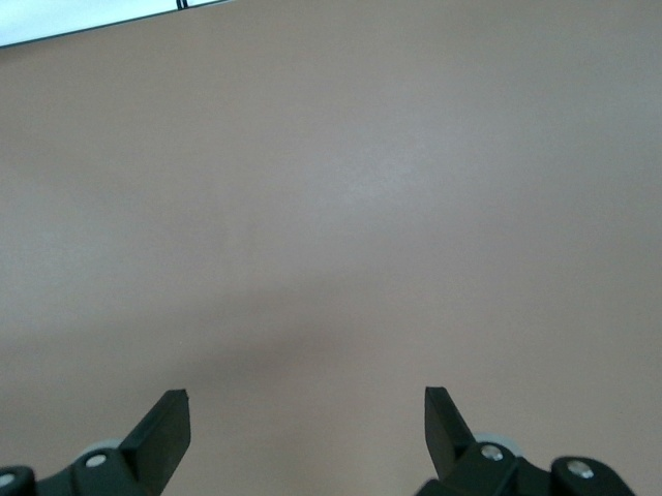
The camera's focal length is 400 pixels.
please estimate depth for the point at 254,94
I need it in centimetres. 61.6
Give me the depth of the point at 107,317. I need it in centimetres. 64.0
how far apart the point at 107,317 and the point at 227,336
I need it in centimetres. 19.6
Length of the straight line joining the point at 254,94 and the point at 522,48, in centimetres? 41.7
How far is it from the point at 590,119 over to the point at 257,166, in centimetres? 52.3
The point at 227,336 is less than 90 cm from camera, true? Yes.
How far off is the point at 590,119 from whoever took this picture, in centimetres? 61.5
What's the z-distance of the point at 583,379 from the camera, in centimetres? 64.8
